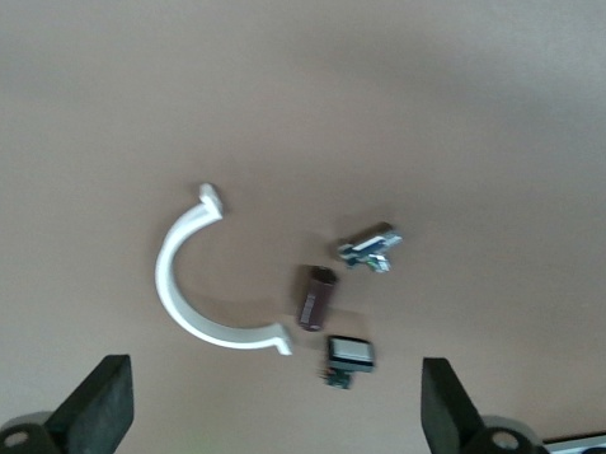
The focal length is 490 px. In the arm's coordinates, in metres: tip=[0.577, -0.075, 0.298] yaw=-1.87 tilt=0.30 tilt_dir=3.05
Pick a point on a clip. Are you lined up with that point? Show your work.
Clip: pixel (169, 285)
Going straight down, the gripper lands at: (272, 143)
Gap right in the picture ≈ -0.107 m
Gap up in the picture ≈ -0.137 m
Picture right, in the arm's axes = (cos(yaw), sin(yaw)) = (cos(-1.87), sin(-1.87)) = (-0.295, -0.956)
Picture up, in the arm's axes = (-sin(yaw), cos(yaw)) = (0.956, -0.295)
Move = gap right × picture right + gap up × picture up = -0.107 × (-0.295, -0.956) + (-0.137) × (0.956, -0.295) = (-0.099, 0.143) m
New position = tip + move = (0.577, -0.075) + (-0.099, 0.143) = (0.478, 0.068) m
Length of the move = √((-0.099)² + 0.143²) = 0.174 m
Lined up (within 0.02 m)? 0.174 ≥ 0.02, so no
